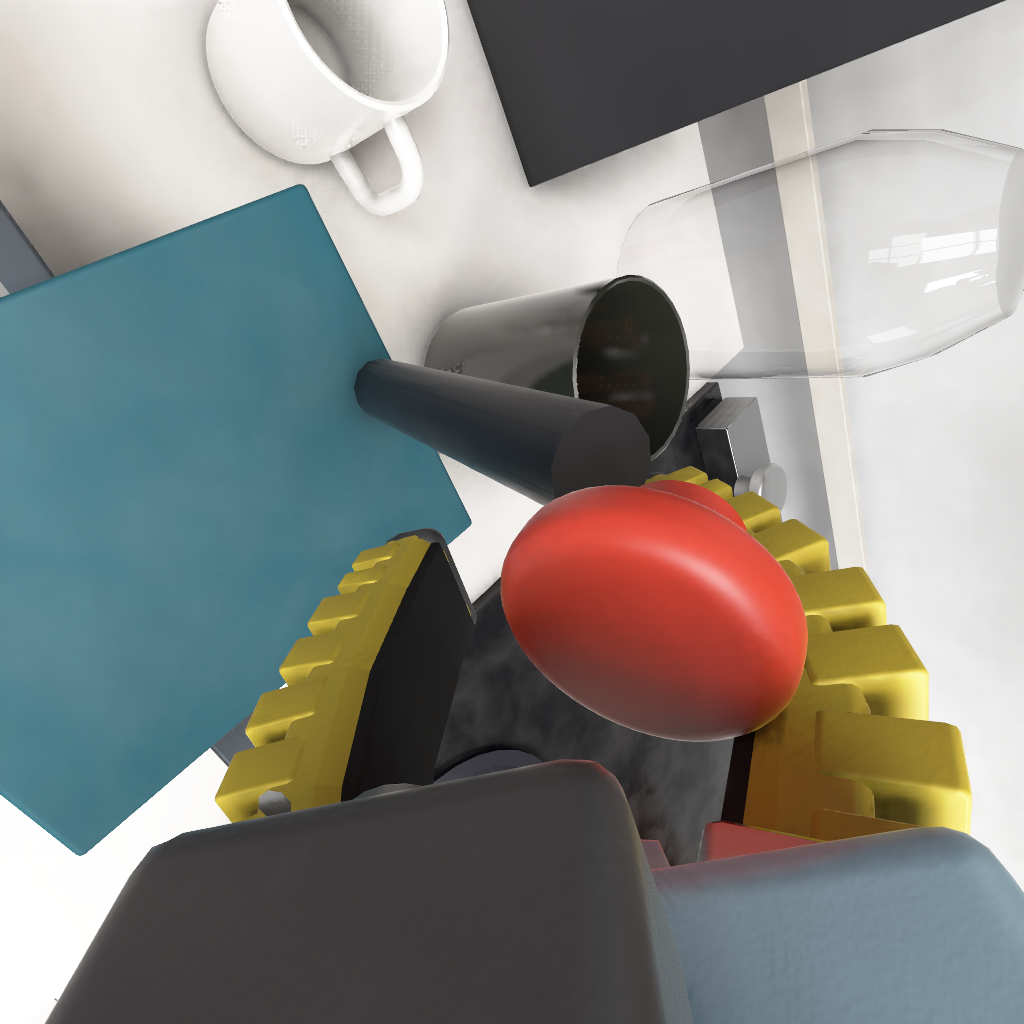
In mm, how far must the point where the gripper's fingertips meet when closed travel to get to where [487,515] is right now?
323

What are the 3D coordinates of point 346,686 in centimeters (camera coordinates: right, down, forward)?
(-2.7, 2.8, 10.0)

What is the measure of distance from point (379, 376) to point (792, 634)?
0.165m

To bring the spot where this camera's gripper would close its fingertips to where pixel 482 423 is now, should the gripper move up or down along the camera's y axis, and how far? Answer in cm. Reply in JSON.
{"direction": "up", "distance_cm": 3.1}

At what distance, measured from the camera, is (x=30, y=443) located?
16.2cm

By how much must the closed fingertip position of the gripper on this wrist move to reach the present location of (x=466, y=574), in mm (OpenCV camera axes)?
(-40, 35, 315)

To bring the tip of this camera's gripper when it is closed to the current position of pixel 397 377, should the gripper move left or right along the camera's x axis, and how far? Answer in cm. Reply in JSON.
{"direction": "left", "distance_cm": 4.1}

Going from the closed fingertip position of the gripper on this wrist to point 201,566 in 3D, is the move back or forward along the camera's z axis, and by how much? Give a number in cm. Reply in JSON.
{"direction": "forward", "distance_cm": 5.1}

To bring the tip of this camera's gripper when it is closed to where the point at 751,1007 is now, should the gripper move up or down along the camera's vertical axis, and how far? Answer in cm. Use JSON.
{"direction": "down", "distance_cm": 2.0}

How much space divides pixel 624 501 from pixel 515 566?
0.016 metres

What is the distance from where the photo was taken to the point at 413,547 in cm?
13.6

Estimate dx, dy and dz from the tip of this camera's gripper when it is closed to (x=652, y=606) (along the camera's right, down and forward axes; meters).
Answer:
(0.008, -0.002, -0.078)

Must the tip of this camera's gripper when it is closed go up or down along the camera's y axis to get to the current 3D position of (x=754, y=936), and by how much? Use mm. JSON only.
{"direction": "down", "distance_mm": 18}

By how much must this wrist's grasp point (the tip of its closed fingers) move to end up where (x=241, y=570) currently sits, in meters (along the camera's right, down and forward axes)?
(-0.095, 0.007, 0.060)

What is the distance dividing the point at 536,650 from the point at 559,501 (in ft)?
0.070

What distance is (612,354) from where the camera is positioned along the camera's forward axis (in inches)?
16.08

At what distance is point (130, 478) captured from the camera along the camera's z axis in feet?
0.582

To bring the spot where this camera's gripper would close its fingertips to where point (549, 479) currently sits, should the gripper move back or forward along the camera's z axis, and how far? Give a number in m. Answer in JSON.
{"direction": "back", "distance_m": 0.036}

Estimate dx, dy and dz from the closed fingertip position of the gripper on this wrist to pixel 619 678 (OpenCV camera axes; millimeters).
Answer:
(6, 8, -68)

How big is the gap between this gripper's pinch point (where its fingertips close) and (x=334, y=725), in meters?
0.063
